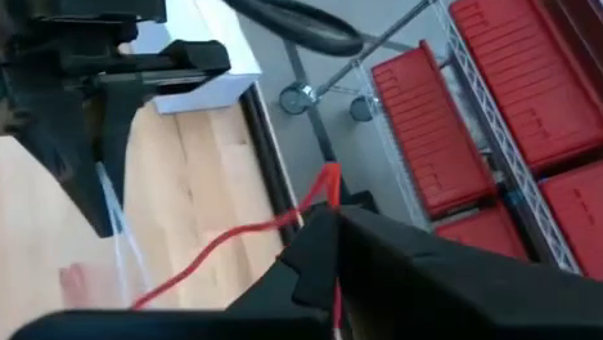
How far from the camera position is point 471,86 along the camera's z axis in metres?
1.134

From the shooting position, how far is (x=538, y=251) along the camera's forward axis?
1094mm

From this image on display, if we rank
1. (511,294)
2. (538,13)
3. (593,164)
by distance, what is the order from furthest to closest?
1. (538,13)
2. (593,164)
3. (511,294)

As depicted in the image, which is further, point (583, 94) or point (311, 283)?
point (583, 94)

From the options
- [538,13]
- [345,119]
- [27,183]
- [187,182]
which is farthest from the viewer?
[345,119]

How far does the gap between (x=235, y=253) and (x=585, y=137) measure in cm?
97.5

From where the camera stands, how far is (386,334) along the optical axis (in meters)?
0.062

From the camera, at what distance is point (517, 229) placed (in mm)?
1197

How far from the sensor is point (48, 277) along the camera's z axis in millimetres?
336

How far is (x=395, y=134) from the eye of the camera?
138.1 cm

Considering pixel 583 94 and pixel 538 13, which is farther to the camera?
pixel 538 13

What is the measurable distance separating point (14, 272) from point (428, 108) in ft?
4.049

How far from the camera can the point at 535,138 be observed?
1.064 m

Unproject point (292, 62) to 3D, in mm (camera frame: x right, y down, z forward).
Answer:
(-42, -485, 1859)

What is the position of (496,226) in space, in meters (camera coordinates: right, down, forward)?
(0.559, 0.159, 1.209)

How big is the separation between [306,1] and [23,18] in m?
2.158

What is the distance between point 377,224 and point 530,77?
1201 millimetres

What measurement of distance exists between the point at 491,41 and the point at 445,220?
1.803ft

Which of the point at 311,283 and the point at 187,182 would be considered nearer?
the point at 311,283

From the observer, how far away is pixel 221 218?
0.462 m

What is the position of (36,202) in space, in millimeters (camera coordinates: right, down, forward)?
(-229, 28, 353)

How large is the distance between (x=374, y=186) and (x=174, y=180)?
1.480 meters

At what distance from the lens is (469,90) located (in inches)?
45.69
